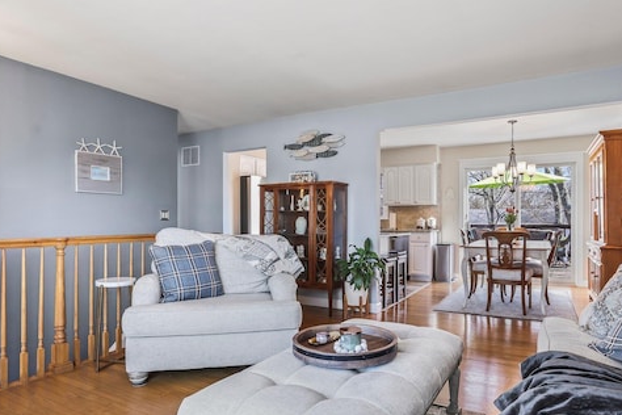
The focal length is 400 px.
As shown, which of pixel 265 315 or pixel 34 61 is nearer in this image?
pixel 265 315

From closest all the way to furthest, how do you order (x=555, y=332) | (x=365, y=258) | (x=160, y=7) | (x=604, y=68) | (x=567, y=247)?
(x=555, y=332) < (x=160, y=7) < (x=604, y=68) < (x=365, y=258) < (x=567, y=247)

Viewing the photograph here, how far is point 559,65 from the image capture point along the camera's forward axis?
3.26m

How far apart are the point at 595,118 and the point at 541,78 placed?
1.98 m

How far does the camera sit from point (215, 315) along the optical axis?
2601mm

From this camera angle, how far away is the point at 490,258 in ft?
14.5

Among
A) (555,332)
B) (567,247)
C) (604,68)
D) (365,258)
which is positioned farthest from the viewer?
(567,247)

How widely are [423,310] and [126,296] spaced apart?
3258mm

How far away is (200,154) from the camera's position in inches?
238

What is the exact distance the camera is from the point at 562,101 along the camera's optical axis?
349cm

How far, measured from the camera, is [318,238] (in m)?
4.62

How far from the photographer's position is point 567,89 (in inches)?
136

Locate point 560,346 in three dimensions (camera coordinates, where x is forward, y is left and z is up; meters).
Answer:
(1.67, -1.10, -0.61)

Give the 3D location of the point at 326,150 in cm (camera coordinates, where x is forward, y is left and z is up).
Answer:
(484, -20, 68)

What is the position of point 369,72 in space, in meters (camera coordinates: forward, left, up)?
(3.56, -0.53, 1.20)

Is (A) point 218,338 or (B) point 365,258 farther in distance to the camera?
(B) point 365,258

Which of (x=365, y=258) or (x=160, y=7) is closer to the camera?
(x=160, y=7)

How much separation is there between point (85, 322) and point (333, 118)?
341 cm

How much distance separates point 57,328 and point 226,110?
2.96 m

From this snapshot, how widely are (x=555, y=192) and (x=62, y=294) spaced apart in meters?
6.83

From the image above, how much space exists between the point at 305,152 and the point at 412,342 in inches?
135

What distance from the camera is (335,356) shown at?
1596 millimetres

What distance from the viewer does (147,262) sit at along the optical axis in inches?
170
